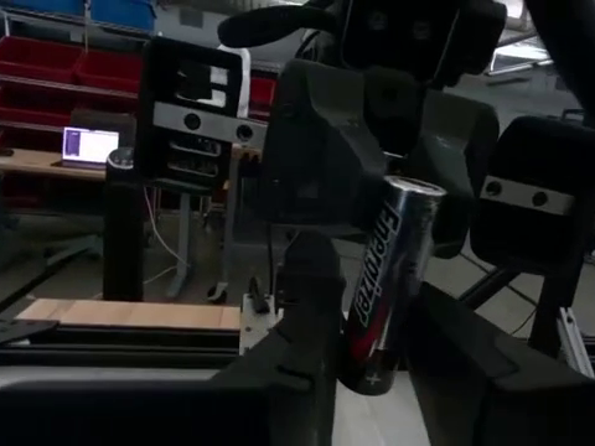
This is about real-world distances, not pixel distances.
The vector from the point at (102, 124) to the point at (269, 131) has a length of 10 ft.
From the viewpoint of this photo, the point at (96, 66) is 11 ft away.
Relative to the camera, the point at (102, 124) sits at a depth of 10 ft.
Of the point at (269, 131) and the point at (98, 32), the more remote from the camera is the point at (98, 32).
Of the point at (76, 19) and the point at (382, 362), the camera is closer to the point at (382, 362).
The range from the camera to the point at (213, 248) is 11 ft.
The point at (96, 66) and the point at (98, 32) sit about 1 ft from each other.
